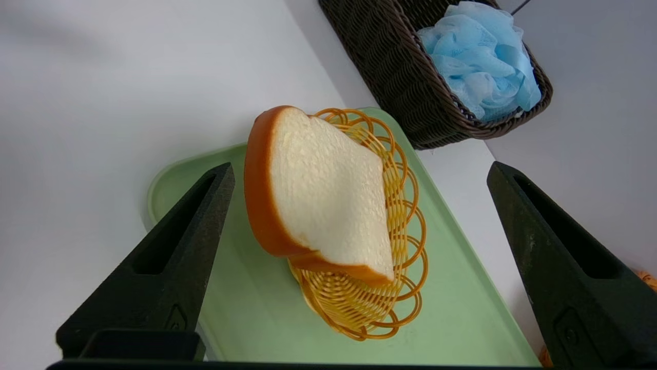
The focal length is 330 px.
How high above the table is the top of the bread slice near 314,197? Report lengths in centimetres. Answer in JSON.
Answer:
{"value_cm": 9.2}
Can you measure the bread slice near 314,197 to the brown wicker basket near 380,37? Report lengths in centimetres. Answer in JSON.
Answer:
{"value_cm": 21.5}
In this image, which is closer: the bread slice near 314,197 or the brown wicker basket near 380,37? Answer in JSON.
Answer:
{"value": "bread slice"}
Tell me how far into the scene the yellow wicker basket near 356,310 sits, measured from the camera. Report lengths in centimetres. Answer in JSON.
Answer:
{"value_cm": 24.6}
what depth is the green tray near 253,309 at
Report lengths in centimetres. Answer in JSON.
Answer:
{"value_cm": 23.8}
